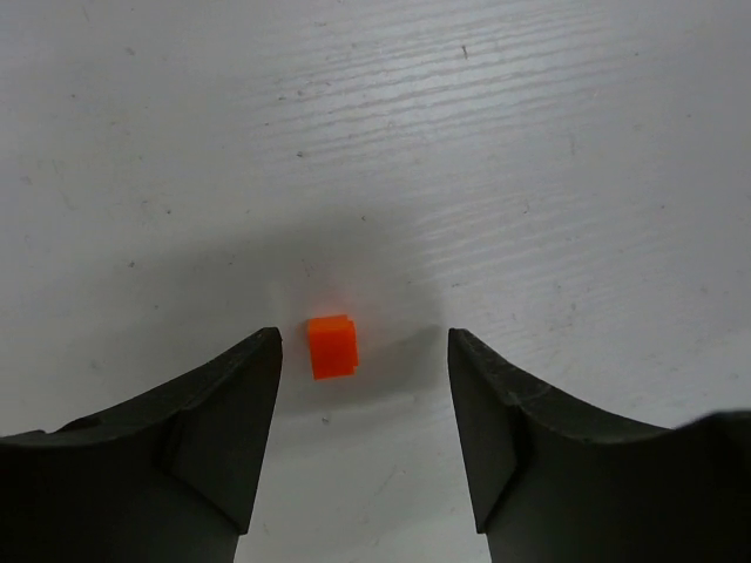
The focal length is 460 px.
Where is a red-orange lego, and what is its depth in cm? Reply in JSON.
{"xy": [332, 337], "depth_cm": 14.3}
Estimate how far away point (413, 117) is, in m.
0.144
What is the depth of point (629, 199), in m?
0.156
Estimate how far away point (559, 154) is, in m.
0.150
